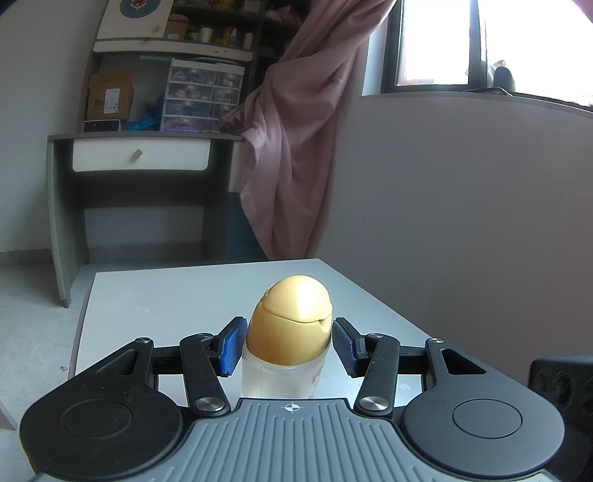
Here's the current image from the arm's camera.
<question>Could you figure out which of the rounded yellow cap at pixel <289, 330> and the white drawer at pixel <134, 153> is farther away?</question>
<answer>white drawer</answer>
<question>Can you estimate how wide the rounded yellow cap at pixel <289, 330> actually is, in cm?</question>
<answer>3.6</answer>
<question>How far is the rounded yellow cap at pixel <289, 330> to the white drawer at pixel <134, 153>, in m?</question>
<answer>1.137</answer>
